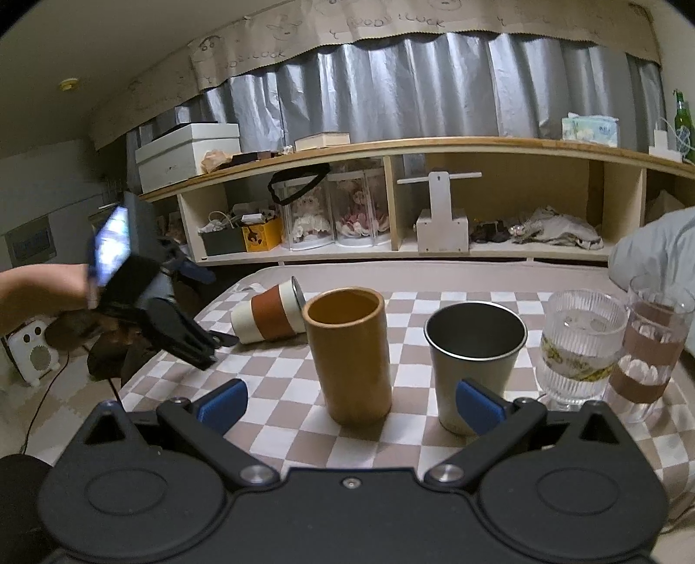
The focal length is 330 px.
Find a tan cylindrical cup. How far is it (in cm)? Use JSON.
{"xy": [363, 351], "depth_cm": 26.5}
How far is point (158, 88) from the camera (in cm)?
105.2
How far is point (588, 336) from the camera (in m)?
0.188
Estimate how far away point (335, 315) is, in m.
0.309
